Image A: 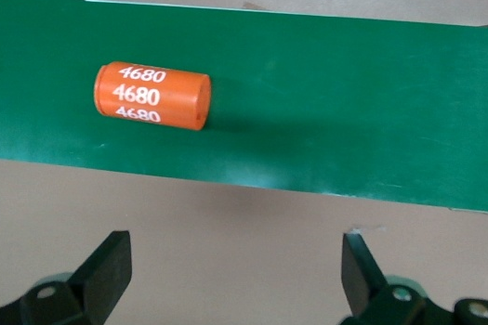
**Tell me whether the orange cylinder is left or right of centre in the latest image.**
Left.

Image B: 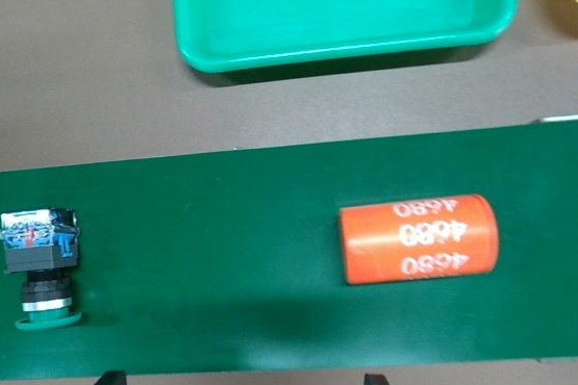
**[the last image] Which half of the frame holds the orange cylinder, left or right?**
Right.

